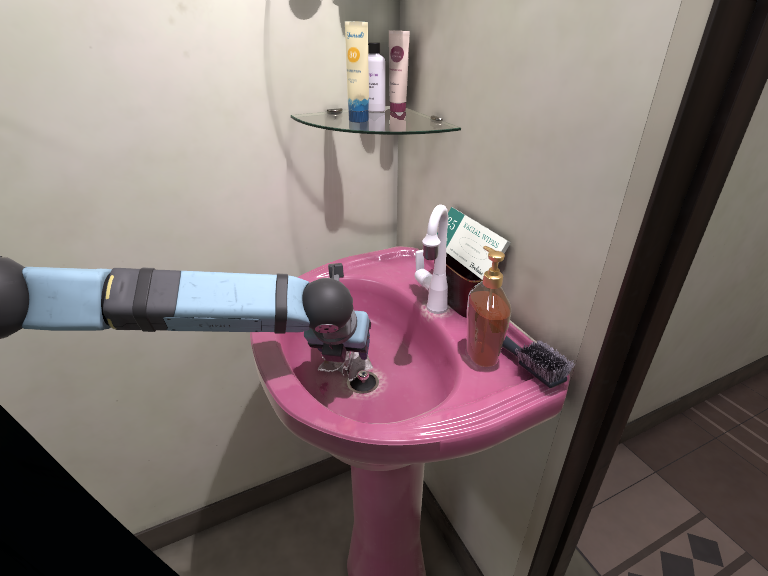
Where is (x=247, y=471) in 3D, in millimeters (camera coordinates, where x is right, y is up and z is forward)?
(-373, -501, 1234)

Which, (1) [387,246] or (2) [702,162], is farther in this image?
(1) [387,246]

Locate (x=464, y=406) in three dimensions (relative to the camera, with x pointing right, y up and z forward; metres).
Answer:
(0.105, -0.154, 0.587)

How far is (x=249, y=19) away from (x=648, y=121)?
24.51 inches

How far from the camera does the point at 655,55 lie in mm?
441

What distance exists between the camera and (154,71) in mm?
715

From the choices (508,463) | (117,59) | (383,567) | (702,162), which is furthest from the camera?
(383,567)

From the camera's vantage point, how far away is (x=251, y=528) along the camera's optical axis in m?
1.26

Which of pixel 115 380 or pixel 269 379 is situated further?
pixel 115 380

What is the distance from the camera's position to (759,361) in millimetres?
1729

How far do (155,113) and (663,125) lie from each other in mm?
727

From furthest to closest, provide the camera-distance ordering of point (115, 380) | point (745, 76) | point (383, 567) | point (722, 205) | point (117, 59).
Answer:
point (722, 205)
point (383, 567)
point (115, 380)
point (117, 59)
point (745, 76)

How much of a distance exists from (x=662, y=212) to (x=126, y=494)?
4.082 ft

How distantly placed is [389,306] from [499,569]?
644 millimetres

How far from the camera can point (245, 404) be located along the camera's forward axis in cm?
111.9

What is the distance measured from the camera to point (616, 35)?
1.549ft

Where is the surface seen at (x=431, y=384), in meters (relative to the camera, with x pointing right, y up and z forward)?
(0.081, -0.165, 0.772)

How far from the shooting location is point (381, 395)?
2.508 feet

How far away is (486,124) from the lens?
2.265ft

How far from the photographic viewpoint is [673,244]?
20.50 inches

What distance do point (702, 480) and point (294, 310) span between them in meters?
1.47

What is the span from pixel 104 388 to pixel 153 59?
2.121 feet

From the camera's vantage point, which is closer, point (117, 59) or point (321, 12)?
point (117, 59)
